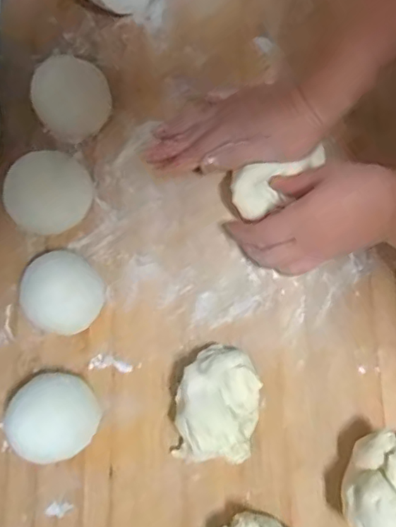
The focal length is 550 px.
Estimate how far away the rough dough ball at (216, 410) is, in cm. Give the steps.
Edge pixels: (215, 343), (215, 458)
True span ≈ 8.1 cm
Span in the image = 458 - 343 = 115 px
Distance from the camera = focal length · true span / span in the image = 550 · 8.1 / 115 = 38.7 cm
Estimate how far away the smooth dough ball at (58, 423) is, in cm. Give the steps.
Edge pixels: (3, 418), (101, 418)
True span ≈ 7.0 cm
Span in the image = 101 - 3 = 98 px
Distance from the camera = focal length · true span / span in the image = 550 · 7.0 / 98 = 39.3 cm
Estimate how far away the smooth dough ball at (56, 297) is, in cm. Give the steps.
Edge pixels: (18, 292), (105, 292)
True span ≈ 6.4 cm
Span in the image = 105 - 18 = 87 px
Distance from the camera = focal length · true span / span in the image = 550 · 6.4 / 87 = 40.5 cm
